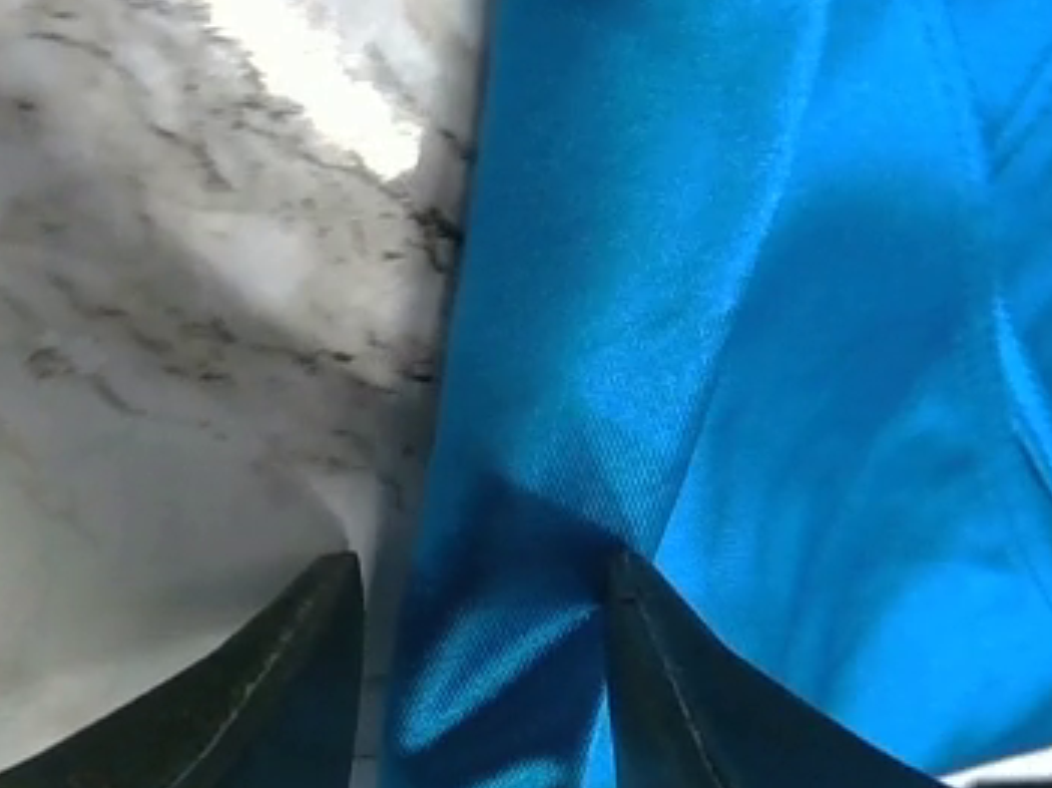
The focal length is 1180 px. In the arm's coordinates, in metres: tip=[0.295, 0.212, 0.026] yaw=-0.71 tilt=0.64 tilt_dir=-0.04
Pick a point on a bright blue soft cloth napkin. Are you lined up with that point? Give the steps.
Bright blue soft cloth napkin: at (957, 193)
Spot straight below the gripper: (478, 578)
Offset right in the picture: about 0.084 m
Offset up in the picture: about 0.035 m
Picture right, in the arm's axes = (cos(yaw), sin(yaw)) = (cos(-0.71), sin(-0.71)) = (0.758, -0.652)
Picture up, in the arm's axes = (-sin(yaw), cos(yaw)) = (0.652, 0.758)
Move = offset right * picture right + offset up * picture up = 0.084 * (0.758, -0.652) + 0.035 * (0.652, 0.758) = (0.086, -0.028) m
Target = tip + move = (0.295, 0.212) + (0.086, -0.028) = (0.381, 0.184) m
Distance to move = sqrt(0.086^2 + (-0.028)^2) = 0.090 m
Lined up (within 0.02 m)? 0.090 >= 0.02, so no
